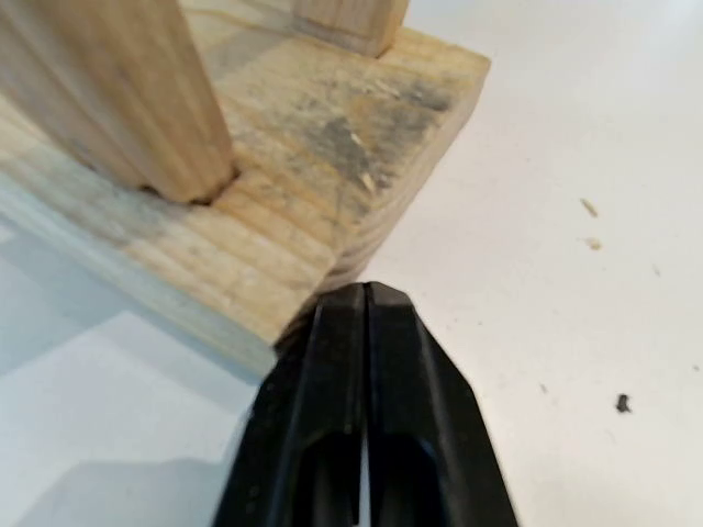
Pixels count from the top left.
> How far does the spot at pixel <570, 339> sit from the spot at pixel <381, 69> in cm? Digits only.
11
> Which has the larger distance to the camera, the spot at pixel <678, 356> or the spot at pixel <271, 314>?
spot at pixel <678, 356>
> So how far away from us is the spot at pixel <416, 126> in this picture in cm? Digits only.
11
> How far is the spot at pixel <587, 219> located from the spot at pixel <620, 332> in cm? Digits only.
5
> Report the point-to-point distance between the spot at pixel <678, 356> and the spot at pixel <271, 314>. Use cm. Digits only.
12
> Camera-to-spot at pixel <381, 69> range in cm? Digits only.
12
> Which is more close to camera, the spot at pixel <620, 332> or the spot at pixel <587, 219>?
spot at pixel <620, 332>
